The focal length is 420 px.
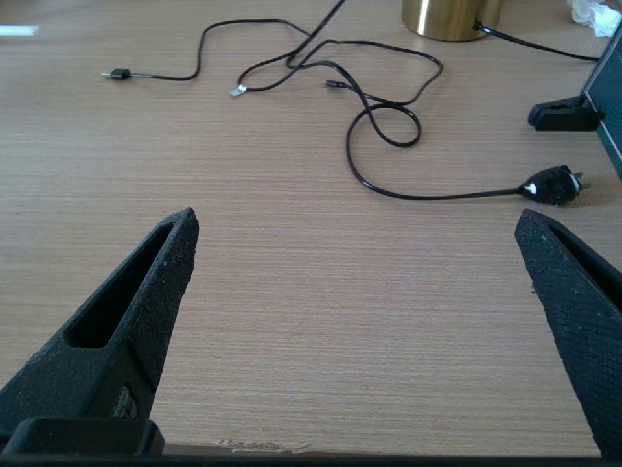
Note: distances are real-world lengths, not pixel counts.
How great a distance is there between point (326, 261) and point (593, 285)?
235 mm

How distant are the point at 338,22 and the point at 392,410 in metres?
0.46

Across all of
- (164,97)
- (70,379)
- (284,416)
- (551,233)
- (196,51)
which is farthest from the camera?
(196,51)

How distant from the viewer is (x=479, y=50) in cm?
47.0

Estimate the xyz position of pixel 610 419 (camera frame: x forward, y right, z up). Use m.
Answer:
(0.078, 0.058, -0.036)

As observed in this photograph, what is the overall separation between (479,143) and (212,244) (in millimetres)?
257

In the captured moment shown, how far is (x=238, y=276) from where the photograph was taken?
0.31 meters

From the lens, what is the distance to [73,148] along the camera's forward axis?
0.40 meters

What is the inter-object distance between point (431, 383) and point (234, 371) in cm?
12.5

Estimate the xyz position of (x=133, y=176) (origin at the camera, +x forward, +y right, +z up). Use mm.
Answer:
(376, -159, 50)

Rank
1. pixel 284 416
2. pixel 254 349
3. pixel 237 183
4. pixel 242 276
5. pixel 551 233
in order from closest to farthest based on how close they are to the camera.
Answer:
pixel 551 233, pixel 284 416, pixel 254 349, pixel 242 276, pixel 237 183

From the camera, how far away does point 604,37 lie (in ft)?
1.56

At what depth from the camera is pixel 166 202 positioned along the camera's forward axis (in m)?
0.35

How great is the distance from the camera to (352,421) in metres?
0.25

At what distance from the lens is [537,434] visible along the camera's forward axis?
23.9 centimetres

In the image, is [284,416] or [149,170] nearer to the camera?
[284,416]

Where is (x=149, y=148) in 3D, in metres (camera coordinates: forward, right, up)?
(0.397, -0.152, 0.079)

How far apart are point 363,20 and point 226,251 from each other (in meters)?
0.37

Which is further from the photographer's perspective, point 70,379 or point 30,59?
point 30,59

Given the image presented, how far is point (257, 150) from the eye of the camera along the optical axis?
389 mm

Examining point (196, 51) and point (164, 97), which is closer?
point (164, 97)

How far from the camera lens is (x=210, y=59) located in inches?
18.95

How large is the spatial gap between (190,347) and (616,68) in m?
0.43
